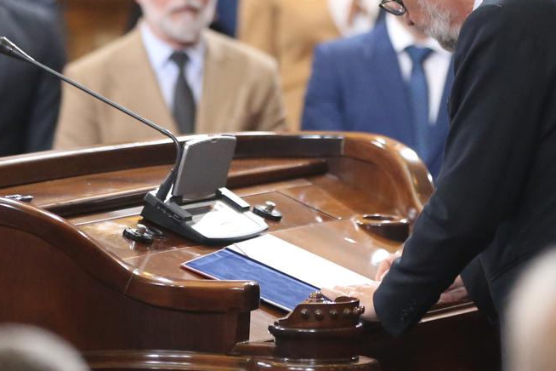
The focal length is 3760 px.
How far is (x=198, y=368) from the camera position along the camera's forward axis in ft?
18.5

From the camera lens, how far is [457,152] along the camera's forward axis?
592cm

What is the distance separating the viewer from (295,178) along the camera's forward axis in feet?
23.7

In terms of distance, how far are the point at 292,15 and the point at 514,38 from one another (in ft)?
16.4

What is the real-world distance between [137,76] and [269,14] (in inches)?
61.6

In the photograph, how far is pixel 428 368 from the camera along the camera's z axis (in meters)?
6.23

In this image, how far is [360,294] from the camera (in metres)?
5.98

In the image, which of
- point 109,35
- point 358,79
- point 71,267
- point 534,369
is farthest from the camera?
point 109,35

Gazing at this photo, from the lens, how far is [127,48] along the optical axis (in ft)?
31.2

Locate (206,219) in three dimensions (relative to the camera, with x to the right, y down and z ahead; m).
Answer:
(-0.12, 0.06, 6.29)

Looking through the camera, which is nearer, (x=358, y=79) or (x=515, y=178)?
(x=515, y=178)

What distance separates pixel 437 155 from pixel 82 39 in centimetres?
599

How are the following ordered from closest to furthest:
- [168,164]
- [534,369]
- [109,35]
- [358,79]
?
[534,369], [168,164], [358,79], [109,35]

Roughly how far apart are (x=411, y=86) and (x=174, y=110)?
1.96 ft

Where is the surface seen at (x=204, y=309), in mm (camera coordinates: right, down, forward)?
(-111, 186, 5666)

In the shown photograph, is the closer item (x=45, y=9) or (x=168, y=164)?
(x=168, y=164)

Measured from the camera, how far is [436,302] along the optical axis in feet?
20.2

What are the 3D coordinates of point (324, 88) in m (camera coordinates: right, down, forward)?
(0.12, -0.24, 9.46)

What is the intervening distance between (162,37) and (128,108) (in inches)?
10.4

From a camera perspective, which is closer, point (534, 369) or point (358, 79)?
point (534, 369)

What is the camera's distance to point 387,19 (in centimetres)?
961

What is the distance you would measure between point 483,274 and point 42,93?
148 inches

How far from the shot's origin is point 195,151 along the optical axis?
636 cm
